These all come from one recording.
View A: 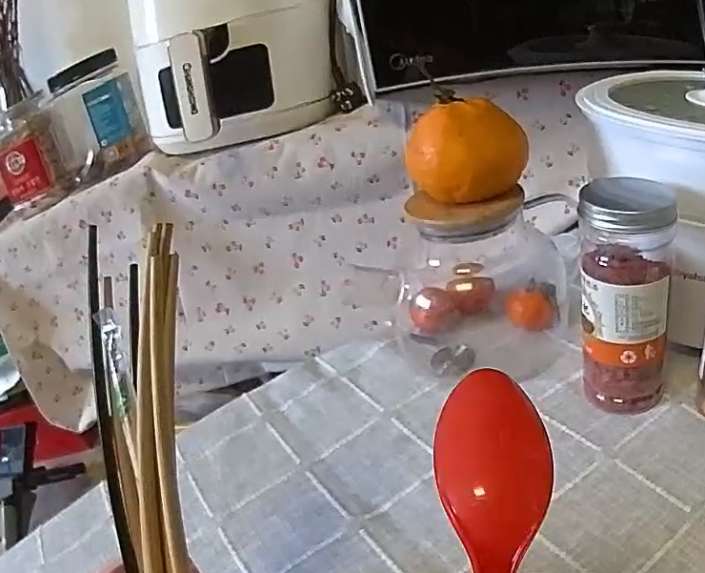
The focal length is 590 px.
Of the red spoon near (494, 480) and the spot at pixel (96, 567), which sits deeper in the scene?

Comparing how far the red spoon near (494, 480) and the spot at pixel (96, 567) are from the camera, the farther is the spot at pixel (96, 567).

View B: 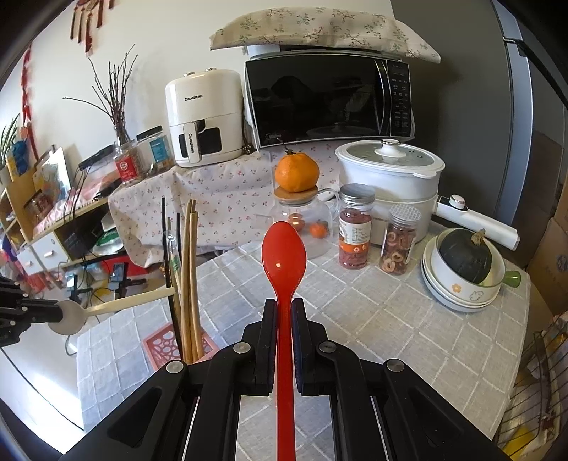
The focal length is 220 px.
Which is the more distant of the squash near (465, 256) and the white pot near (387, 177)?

As for the squash near (465, 256) and the white pot near (387, 177), the farther away is the white pot.

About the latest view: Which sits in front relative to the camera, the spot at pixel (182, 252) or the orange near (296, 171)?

Of the two, the spot at pixel (182, 252) and the orange near (296, 171), the one nearest the camera is the spot at pixel (182, 252).

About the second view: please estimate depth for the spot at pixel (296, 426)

The spot at pixel (296, 426) appears at a camera distance of 20.0 cm.

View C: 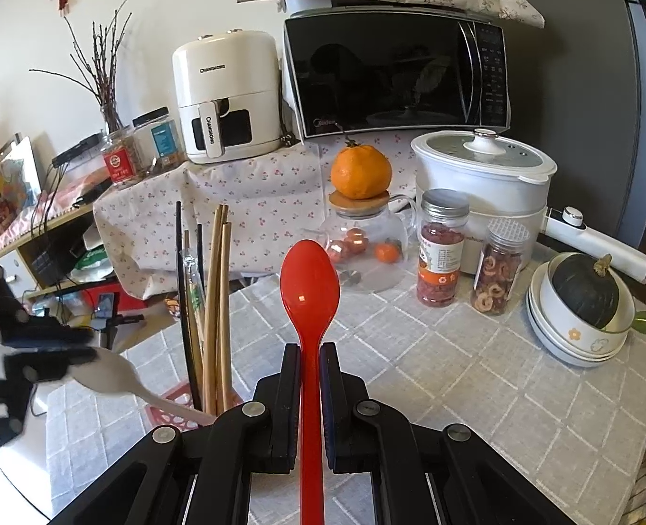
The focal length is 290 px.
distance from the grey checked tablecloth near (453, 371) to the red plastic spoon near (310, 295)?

As the crow flies, the grey checked tablecloth near (453, 371) to the red plastic spoon near (310, 295) is 25.2 cm.

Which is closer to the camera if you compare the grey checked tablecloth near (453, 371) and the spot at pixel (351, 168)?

Between the spot at pixel (351, 168) and the grey checked tablecloth near (453, 371), the nearer to the camera turns out to be the grey checked tablecloth near (453, 371).

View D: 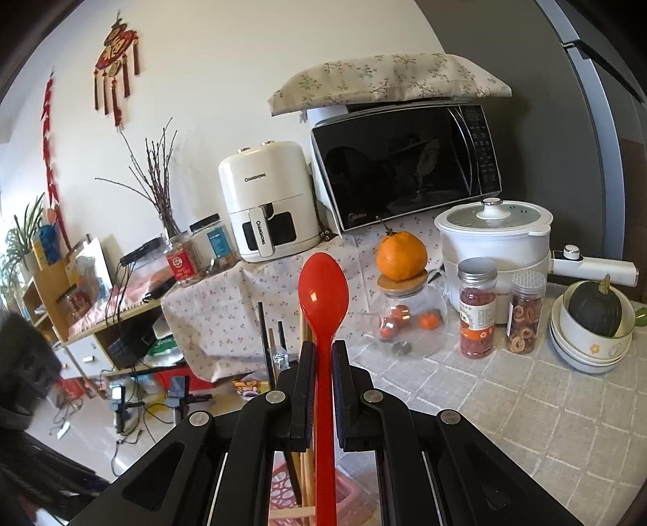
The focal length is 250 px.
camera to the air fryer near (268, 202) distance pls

The camera depth at the air fryer near (268, 202) is 55.9 cm.

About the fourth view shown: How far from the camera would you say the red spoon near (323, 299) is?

Along the camera's viewing axis, the red spoon near (323, 299) is 12.5 cm out.

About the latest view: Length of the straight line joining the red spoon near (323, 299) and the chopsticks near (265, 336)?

A straight line from the red spoon near (323, 299) to the chopsticks near (265, 336) would be 9.8 cm long.

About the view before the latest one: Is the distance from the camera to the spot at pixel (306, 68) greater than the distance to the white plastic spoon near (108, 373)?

Yes

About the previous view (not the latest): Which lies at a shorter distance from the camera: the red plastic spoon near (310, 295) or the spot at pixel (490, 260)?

For the red plastic spoon near (310, 295) versus the spot at pixel (490, 260), closer to the camera is the red plastic spoon near (310, 295).

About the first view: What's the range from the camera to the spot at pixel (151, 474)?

Seen from the camera, the spot at pixel (151, 474) lies at a depth of 22.0 cm.

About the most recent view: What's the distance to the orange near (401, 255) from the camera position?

The camera sees the orange near (401, 255) at a depth of 34.2 cm.

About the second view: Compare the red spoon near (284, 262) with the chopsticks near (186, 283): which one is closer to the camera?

Comparing how far the red spoon near (284, 262) and the chopsticks near (186, 283) are from the camera, the nearer is the red spoon.

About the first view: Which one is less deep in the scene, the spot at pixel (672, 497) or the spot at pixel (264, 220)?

Checking the spot at pixel (672, 497) against the spot at pixel (264, 220), the one with less depth is the spot at pixel (672, 497).

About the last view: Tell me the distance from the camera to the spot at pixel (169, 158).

Judging by eye, the spot at pixel (169, 158) is 70.4 cm from the camera.

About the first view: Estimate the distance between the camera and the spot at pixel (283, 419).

The depth of the spot at pixel (283, 419) is 44.2 cm.

